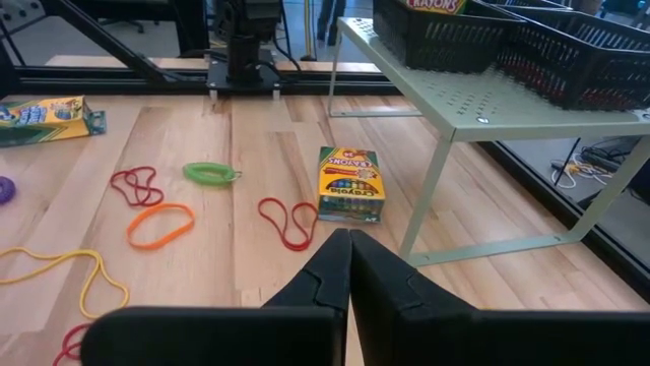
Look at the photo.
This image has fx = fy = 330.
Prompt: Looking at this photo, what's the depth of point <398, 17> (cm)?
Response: I'd estimate 32.3 cm.

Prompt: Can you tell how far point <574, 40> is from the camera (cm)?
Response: 25.1 cm.

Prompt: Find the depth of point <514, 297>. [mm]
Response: Close to 308 mm.

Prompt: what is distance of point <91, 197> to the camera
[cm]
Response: That's 35.3 cm.

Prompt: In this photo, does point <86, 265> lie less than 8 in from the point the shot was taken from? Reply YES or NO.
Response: NO

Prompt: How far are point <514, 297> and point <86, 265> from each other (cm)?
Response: About 39.1 cm.

